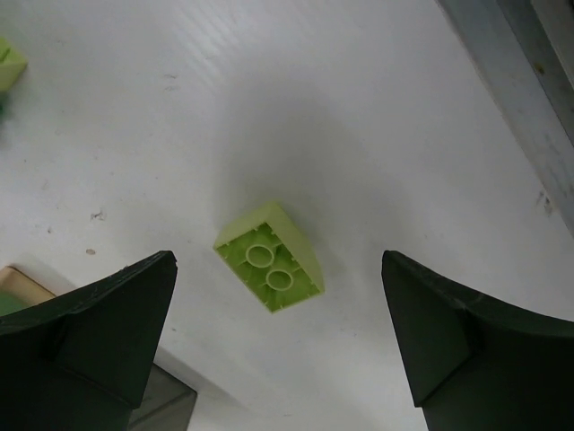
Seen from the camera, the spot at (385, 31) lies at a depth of 0.128 metres.
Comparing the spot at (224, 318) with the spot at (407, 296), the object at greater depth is the spot at (224, 318).
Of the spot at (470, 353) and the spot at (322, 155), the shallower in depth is the spot at (470, 353).
